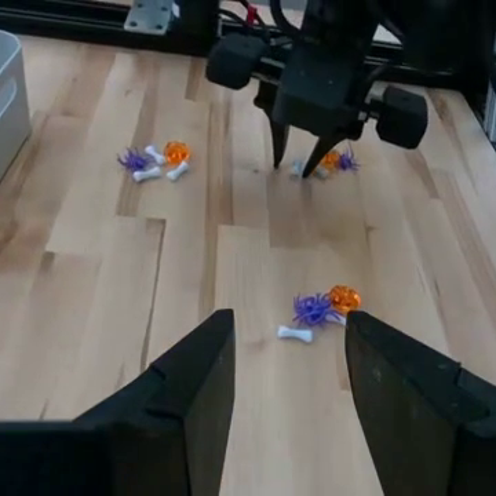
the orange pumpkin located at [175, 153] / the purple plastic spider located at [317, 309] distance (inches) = 8.0
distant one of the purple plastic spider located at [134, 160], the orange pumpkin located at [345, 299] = purple plastic spider
